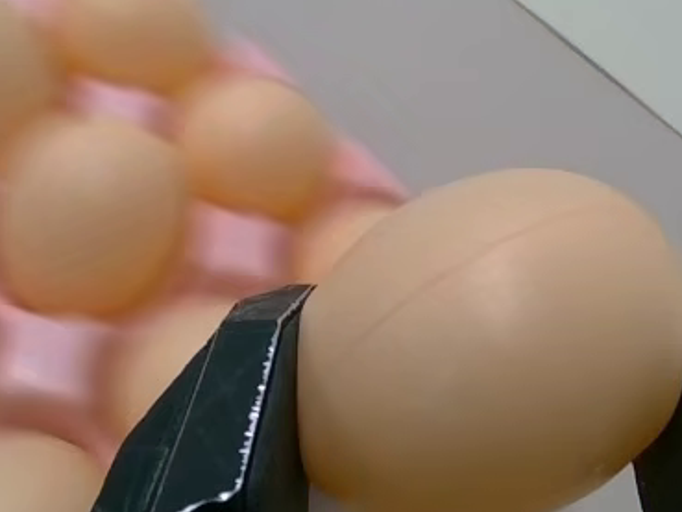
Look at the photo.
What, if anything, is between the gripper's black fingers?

An egg is between the gripper's fingers.

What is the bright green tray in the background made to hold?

The tray is pink; it holds eggs.

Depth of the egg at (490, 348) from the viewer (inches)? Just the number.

2.7

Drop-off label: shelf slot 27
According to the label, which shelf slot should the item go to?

The item should go to shelf slot 27.

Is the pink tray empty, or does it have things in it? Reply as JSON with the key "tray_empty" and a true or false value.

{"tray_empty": false}

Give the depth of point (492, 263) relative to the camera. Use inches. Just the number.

2.8

